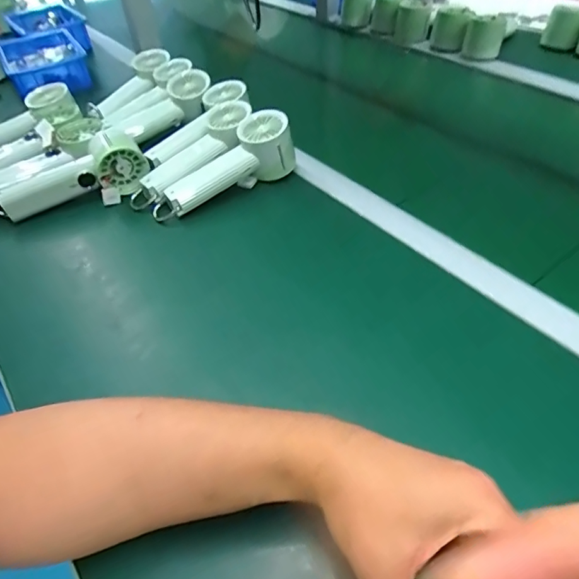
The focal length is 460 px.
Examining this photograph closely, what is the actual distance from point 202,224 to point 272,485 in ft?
1.232

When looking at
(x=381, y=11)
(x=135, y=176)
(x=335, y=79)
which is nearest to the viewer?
(x=135, y=176)

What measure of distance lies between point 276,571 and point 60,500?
14.1 centimetres

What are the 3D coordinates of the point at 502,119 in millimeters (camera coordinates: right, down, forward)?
(428, -341, 928)

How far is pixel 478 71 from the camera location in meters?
0.862

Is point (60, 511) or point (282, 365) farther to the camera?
point (282, 365)

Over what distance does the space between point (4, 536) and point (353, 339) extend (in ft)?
1.735

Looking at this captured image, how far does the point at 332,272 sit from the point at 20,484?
491mm

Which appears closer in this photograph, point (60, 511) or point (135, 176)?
point (60, 511)

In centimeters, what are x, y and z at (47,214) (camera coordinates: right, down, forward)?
(-30.5, -9.4, 58.3)

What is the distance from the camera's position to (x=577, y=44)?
83.4 centimetres

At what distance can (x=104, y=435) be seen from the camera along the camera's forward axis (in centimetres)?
27.8

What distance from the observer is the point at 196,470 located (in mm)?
280

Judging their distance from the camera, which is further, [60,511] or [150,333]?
[150,333]

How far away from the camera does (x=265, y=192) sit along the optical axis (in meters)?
0.597

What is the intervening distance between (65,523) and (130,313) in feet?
1.241

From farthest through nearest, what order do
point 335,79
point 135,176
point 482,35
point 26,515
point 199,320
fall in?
point 335,79 > point 482,35 > point 199,320 > point 135,176 > point 26,515

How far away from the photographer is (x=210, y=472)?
0.280 m

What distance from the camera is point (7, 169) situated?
0.585m

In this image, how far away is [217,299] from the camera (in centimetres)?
66.7

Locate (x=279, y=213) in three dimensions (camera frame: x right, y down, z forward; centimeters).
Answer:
(-1.3, -10.2, 62.0)

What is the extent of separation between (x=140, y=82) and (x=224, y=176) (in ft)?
1.018

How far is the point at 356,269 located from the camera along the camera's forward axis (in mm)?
682
